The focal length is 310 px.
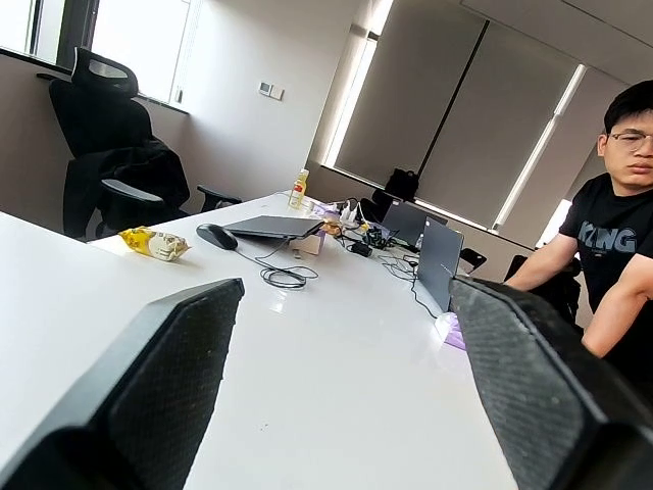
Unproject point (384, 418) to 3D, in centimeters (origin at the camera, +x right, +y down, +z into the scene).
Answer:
(6.1, 20.0, 40.8)

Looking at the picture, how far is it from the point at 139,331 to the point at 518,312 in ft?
0.257

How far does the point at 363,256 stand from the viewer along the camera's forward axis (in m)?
1.166

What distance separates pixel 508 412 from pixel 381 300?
745 millimetres

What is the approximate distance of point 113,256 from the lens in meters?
0.510

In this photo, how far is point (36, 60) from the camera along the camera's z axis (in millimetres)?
1130

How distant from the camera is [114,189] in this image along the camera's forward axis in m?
1.094

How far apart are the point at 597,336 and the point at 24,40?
2304mm

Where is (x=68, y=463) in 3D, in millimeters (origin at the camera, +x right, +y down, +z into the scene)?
(-39, 29, 44)

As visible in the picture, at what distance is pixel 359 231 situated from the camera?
1.489m

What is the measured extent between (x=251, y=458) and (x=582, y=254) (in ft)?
3.607

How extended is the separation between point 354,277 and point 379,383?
45.5 cm

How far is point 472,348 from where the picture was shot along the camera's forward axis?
0.277 ft

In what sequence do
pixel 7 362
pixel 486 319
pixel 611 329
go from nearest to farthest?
pixel 486 319
pixel 7 362
pixel 611 329

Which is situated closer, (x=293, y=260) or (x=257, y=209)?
(x=293, y=260)

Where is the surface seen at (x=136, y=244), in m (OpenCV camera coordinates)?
(-0.352, -0.037, 0.542)

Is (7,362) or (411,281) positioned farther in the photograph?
(411,281)

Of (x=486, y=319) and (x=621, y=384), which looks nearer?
(x=621, y=384)

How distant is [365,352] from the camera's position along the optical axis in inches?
21.23

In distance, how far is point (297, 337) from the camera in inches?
19.75

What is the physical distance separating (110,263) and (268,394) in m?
0.337

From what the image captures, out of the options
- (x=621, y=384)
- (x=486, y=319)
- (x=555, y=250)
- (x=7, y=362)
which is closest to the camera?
(x=621, y=384)

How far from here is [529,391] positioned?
2.36 inches
